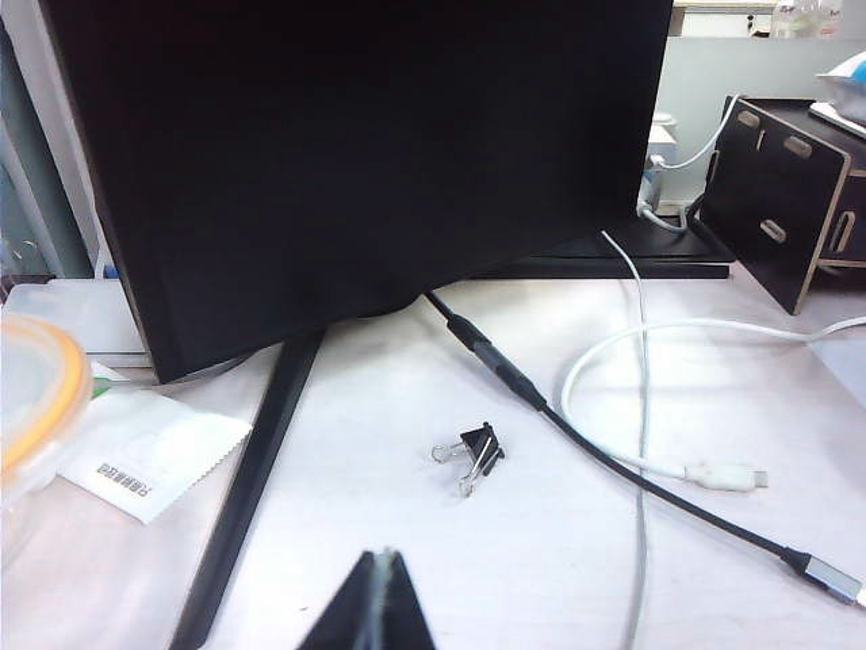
gripper move toward the dark monitor (centimeters; count right and up and forward as positive) ... [-3.3, +0.6, +25.4]
tool tip to the binder clip along axis (centimeters) ... 17.5
end effector lateral offset to the binder clip (centimeters; count right as positive) ... +2.7
